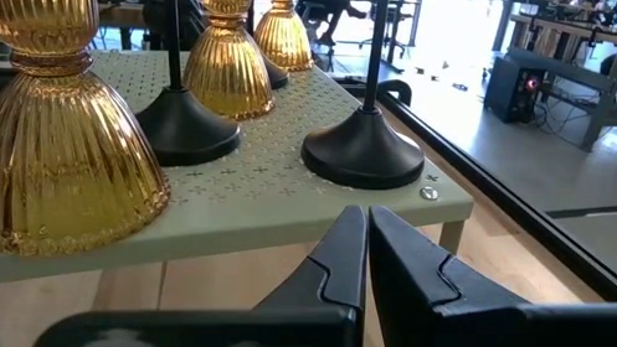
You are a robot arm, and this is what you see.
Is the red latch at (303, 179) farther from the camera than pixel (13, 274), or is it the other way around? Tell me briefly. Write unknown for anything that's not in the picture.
unknown

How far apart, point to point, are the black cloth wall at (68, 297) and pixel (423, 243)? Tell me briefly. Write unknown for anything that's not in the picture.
unknown

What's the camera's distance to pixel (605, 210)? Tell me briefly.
Seen from the camera, pixel (605, 210) lies at a depth of 2280 mm.

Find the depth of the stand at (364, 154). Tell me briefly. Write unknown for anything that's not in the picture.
The stand at (364, 154) is at a depth of 207 mm.

